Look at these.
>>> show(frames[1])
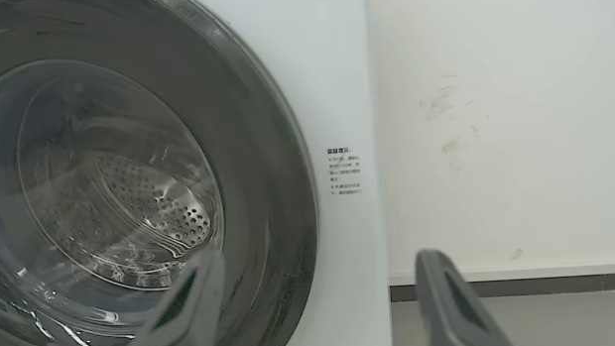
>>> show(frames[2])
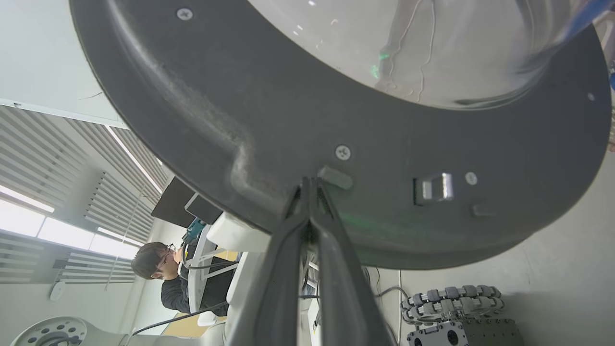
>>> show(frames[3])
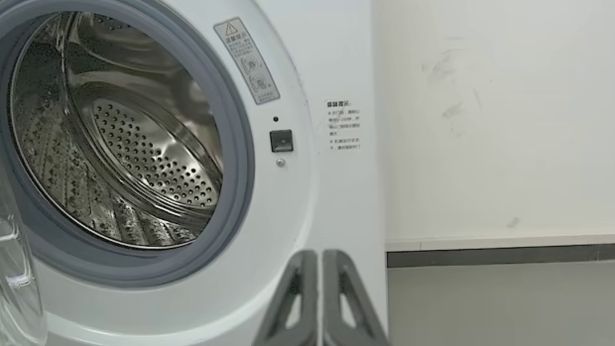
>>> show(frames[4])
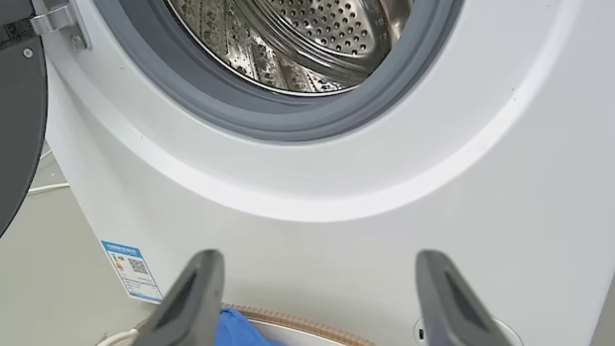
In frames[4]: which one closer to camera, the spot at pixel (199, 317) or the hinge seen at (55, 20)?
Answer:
The spot at pixel (199, 317).
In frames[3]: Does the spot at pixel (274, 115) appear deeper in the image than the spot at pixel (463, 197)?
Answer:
No.
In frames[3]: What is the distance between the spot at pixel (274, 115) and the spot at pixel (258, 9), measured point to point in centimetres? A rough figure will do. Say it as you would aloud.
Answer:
Ten centimetres.
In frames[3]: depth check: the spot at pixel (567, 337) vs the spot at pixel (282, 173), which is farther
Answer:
The spot at pixel (567, 337).
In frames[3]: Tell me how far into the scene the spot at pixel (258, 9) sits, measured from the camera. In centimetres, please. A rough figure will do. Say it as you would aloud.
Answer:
Forty-five centimetres.
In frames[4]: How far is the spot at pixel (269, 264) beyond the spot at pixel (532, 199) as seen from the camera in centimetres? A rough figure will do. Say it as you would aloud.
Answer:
Seventeen centimetres.
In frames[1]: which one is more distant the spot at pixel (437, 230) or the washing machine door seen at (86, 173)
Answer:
The spot at pixel (437, 230).
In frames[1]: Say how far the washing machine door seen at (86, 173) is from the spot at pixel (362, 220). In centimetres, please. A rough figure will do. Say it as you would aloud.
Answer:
Thirty-one centimetres.
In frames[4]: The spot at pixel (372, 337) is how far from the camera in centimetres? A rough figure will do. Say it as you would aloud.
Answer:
Fifty-six centimetres.
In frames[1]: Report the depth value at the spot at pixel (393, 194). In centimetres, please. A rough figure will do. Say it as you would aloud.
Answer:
One hundred nine centimetres.
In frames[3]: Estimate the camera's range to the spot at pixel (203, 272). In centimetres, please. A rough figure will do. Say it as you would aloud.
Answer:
Fifty-six centimetres.
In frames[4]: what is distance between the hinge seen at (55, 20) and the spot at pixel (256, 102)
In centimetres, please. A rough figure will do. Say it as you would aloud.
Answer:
Twenty centimetres.
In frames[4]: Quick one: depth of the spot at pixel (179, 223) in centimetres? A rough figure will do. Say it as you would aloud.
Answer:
Fifty-eight centimetres.
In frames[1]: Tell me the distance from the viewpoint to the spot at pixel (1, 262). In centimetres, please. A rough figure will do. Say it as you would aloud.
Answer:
Fifty-seven centimetres.
